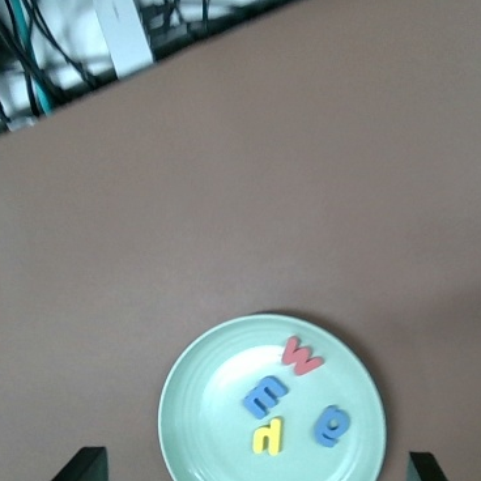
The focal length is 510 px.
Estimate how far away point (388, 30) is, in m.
0.44
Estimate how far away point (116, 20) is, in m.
0.47
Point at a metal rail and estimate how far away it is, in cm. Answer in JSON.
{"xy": [119, 18], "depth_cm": 46.7}
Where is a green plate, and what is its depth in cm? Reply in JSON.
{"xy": [222, 477], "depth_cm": 46.6}
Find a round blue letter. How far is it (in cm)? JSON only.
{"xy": [332, 424], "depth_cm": 45.0}
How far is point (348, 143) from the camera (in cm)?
44.5
